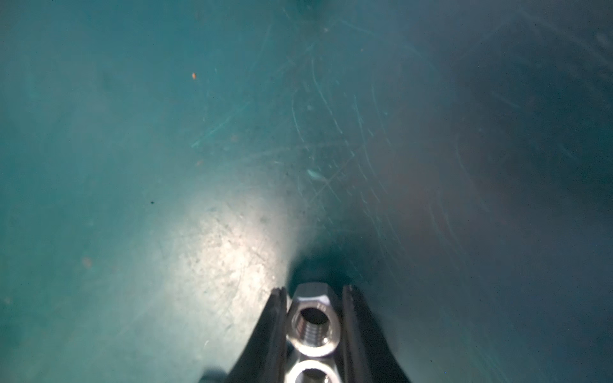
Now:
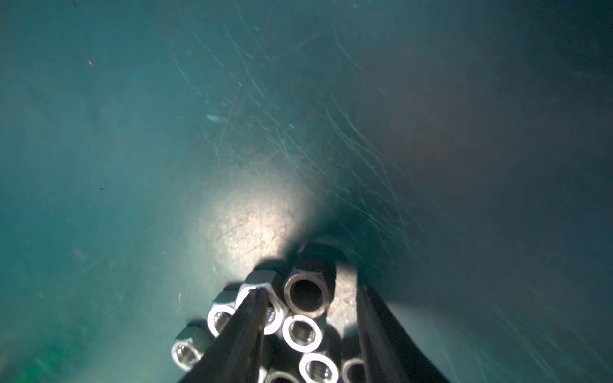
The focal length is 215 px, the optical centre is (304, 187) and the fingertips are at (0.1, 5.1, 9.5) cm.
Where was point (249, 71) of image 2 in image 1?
[366, 146]
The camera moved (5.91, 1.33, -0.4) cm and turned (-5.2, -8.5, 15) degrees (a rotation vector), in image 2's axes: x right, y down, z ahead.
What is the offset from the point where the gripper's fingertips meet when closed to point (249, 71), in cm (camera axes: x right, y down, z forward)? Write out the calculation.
In image 1: (366, 146)
Lens distortion: small
Without the rotation = (366, 146) rotated by (5.2, 8.5, -15) degrees = (387, 102)
Disparity in x = 387 − 249 = 138 px
Pixels from centre = 387 − 304 = 83 px
Depth = (focal length × move right − pixels from centre × move ahead) ÷ disparity = (215 × 5.91 − 83 × (-0.4)) ÷ 138 = (1270.65 − (-33.2)) ÷ 138 = 1303.85 ÷ 138 = 9.4 cm
Right of the camera ≈ -2.4 cm
Down from the camera ≈ -4.7 cm
Offset = (right, down, depth) − fingertips = (-2.4, -4.7, 9.4) − (0.1, 5.1, 9.5) = (-2.5, -9.8, -0.1) cm
Between the fingers? no
